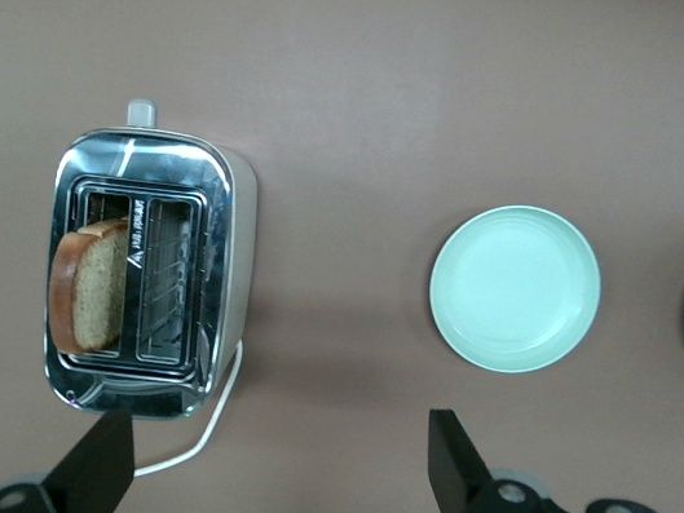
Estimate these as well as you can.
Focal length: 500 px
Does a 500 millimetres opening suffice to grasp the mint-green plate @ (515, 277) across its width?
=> yes
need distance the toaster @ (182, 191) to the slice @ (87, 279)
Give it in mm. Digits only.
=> 102
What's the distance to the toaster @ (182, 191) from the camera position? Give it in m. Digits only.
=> 0.42
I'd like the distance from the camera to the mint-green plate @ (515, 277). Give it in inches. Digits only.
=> 24
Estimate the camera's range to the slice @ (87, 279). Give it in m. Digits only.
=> 0.39
